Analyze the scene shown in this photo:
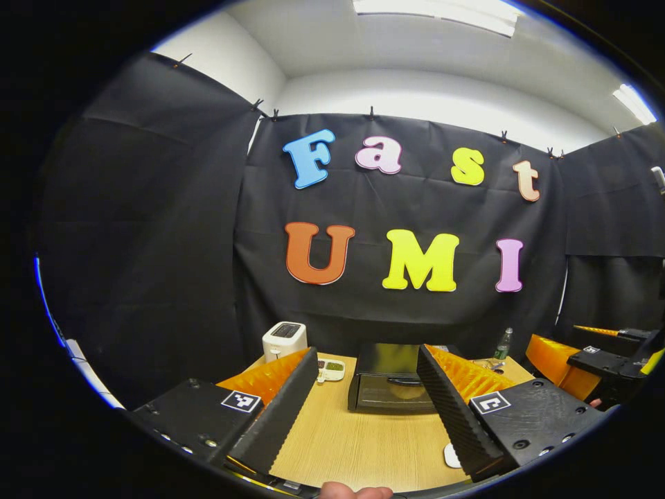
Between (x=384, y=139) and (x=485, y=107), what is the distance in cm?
84.0

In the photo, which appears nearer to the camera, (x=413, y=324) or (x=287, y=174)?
(x=413, y=324)

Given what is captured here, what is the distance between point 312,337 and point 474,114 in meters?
1.68

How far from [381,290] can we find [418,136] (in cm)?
89.1

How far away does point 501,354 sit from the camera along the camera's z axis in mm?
569

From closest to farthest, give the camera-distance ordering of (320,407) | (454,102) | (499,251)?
1. (320,407)
2. (499,251)
3. (454,102)

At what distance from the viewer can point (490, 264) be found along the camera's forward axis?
2.644 feet

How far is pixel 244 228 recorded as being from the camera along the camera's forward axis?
97.0 centimetres

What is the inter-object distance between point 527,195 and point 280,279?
1311mm

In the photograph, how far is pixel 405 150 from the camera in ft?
3.09

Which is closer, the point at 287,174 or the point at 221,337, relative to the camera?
the point at 221,337

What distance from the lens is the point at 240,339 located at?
0.94 meters

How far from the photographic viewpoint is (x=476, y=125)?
892mm

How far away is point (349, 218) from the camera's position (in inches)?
37.80

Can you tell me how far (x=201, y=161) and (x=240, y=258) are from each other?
53.3cm

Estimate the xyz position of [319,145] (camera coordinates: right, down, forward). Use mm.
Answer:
(-88, -594, 1007)

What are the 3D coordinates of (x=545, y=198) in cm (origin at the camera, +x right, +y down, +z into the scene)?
(108.8, -32.7, 72.1)

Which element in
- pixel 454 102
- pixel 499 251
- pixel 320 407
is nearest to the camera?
pixel 320 407

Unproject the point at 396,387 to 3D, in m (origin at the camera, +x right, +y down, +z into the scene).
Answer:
(0.138, 0.387, 0.427)

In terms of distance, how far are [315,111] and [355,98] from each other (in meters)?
0.25

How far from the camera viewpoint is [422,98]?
0.96 m

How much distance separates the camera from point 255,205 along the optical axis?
0.98m

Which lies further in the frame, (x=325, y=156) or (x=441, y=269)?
(x=325, y=156)
